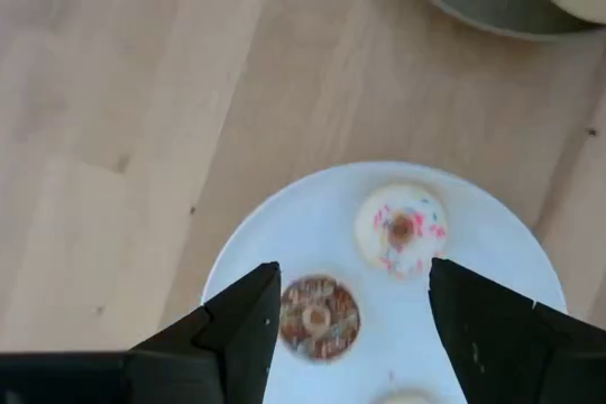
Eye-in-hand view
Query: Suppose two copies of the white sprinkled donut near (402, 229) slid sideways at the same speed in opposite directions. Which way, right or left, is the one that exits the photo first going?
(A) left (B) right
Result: B
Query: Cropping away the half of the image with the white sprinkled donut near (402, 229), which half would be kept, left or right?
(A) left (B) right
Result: A
